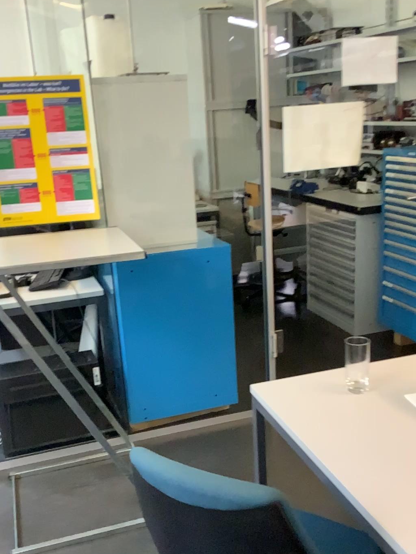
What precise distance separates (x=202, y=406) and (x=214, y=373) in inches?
7.4

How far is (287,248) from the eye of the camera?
489cm

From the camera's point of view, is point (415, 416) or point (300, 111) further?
point (300, 111)

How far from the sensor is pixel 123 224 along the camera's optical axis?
2973 millimetres

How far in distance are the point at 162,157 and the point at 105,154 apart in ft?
0.88

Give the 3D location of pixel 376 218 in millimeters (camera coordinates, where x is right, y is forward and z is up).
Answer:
(1110, 4253, 387)

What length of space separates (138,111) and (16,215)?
2.30ft

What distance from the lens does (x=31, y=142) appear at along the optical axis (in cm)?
272

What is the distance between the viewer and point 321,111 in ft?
10.4

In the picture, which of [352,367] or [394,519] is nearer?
[394,519]

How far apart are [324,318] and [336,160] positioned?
183cm

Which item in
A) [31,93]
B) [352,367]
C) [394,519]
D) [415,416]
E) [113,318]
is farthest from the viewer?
[113,318]

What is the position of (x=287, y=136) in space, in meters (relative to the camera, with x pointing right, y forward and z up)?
(0.40, 3.24, 0.70)

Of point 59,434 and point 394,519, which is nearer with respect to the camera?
point 394,519

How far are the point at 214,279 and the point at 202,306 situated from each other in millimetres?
149

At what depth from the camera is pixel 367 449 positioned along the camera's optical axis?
1.57m

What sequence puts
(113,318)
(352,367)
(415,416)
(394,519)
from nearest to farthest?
(394,519)
(415,416)
(352,367)
(113,318)

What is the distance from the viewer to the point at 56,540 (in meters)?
2.41

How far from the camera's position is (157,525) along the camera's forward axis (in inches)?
50.8

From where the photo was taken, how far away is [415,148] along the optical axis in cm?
404

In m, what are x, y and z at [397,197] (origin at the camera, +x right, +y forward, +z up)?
(1.16, 3.94, 0.49)

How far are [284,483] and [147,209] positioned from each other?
1407mm

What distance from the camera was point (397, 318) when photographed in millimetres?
4146
